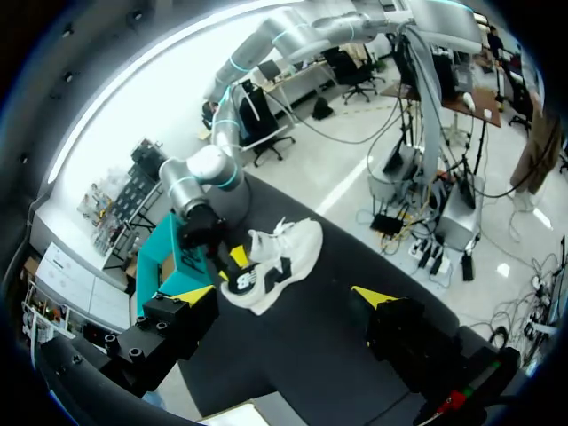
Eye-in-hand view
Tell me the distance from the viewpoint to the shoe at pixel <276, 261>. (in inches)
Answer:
About 17.0 in
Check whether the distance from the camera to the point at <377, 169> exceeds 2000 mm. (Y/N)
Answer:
N
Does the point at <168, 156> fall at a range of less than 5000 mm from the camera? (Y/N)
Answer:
Y
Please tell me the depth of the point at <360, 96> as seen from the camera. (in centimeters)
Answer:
About 260.1 cm
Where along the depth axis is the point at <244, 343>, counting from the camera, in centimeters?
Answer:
About 40.1 cm
